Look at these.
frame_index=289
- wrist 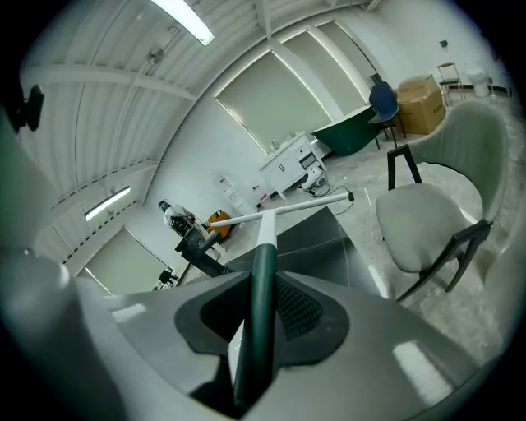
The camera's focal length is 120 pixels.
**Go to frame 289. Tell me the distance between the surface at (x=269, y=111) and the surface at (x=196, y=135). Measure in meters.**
1.68

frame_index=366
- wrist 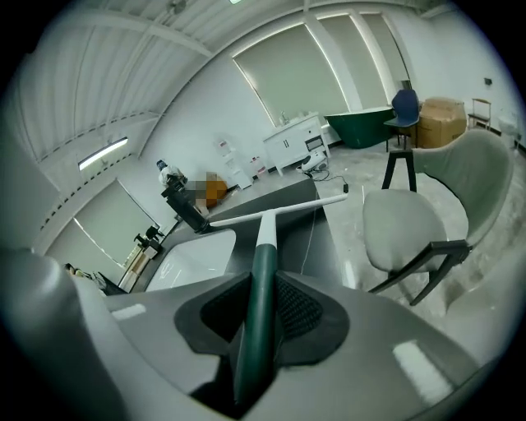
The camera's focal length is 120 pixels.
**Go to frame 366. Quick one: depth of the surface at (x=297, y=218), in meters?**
0.23

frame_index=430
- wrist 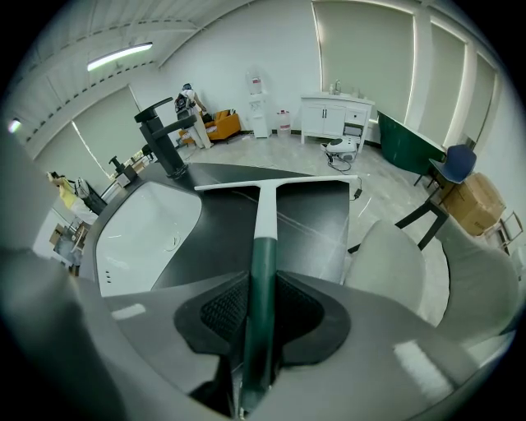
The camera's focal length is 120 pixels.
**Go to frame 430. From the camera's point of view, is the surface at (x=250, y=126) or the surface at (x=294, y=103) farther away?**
surface at (x=250, y=126)

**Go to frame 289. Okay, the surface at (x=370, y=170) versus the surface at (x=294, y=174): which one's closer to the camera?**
surface at (x=370, y=170)

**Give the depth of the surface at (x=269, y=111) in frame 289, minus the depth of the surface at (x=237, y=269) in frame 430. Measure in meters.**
2.03

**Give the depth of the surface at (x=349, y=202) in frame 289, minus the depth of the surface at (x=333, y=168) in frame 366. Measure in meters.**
-0.47

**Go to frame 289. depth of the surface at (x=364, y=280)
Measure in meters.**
0.13

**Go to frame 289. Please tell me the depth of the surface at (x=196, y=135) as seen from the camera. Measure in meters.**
2.40

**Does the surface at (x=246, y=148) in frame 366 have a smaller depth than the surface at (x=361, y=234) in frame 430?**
no

